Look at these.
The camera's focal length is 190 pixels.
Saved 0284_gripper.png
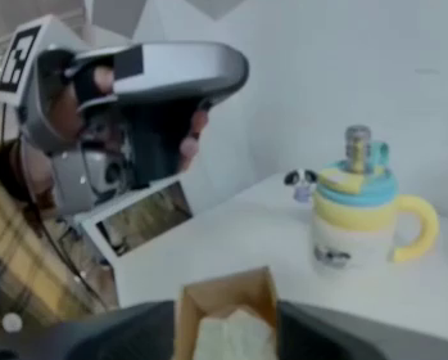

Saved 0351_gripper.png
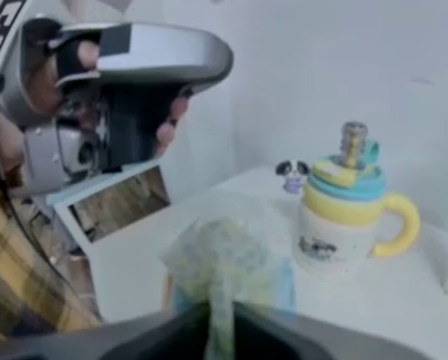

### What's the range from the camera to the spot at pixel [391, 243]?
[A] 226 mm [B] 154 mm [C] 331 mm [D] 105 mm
[A]

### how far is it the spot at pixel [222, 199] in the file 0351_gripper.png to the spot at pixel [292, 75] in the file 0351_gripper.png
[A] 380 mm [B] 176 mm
[A]

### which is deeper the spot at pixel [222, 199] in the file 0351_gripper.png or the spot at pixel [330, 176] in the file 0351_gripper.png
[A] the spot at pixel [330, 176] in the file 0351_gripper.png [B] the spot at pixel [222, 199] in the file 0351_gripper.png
[B]

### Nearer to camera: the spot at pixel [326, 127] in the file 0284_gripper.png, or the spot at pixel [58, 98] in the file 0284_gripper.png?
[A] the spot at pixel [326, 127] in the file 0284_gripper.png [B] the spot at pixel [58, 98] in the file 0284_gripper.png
[B]

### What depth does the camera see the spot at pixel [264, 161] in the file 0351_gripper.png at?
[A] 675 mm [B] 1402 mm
[A]

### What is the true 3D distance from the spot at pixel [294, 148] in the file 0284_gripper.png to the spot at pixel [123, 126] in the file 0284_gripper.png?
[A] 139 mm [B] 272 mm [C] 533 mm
[C]

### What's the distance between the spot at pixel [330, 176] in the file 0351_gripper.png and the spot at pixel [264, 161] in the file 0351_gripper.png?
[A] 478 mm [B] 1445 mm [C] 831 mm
[A]

